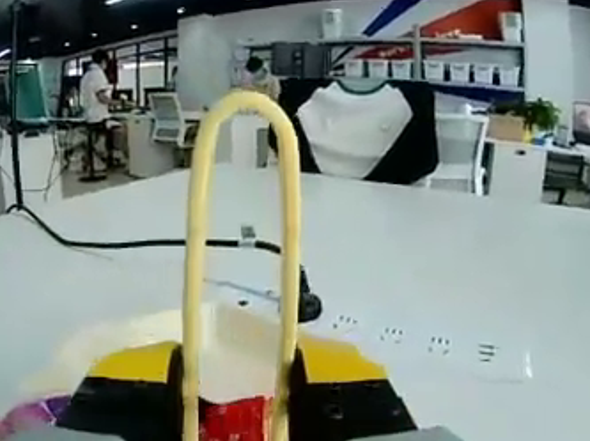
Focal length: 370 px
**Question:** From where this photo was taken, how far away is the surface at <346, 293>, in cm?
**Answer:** Approx. 37 cm.

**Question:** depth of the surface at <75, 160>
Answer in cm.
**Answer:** Approx. 419 cm.

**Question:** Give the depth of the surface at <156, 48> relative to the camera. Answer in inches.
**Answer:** Approx. 198 in.

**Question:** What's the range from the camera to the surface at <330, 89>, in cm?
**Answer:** Approx. 100 cm.

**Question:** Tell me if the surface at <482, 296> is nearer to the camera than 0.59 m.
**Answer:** Yes.

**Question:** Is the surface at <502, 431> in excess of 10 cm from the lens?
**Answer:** Yes.

